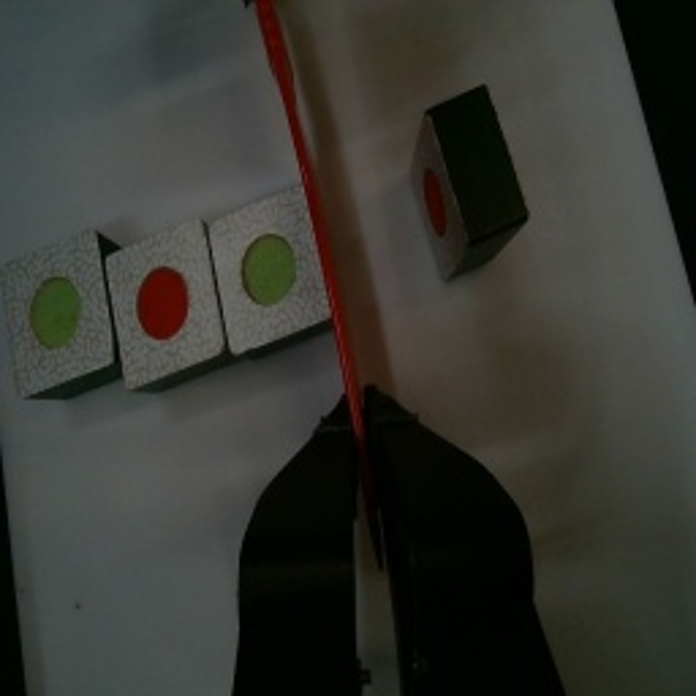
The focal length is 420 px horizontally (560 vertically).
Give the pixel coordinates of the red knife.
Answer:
(319,227)

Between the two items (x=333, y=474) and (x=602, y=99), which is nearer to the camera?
(x=333, y=474)

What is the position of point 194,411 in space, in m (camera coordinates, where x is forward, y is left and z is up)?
(0.150, 0.055, -0.015)

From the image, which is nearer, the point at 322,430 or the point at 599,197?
the point at 322,430

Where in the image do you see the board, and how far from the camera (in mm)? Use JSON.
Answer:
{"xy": [542, 409], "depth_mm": 147}

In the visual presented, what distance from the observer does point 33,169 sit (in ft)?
0.527

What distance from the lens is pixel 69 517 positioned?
0.492ft

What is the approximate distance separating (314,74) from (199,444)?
111 mm

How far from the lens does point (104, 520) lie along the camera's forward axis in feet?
0.491

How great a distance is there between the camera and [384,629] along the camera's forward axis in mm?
140

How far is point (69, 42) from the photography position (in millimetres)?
163

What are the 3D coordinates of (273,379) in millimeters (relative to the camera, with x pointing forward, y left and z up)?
(150, 27, -6)

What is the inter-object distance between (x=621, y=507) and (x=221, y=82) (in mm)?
187

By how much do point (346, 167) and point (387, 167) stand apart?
0.049ft

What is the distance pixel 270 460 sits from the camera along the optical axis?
14.9 cm

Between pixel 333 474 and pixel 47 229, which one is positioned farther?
pixel 47 229

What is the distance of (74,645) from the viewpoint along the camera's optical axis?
0.484ft

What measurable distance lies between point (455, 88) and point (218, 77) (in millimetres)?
90

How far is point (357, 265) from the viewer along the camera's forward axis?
152 mm
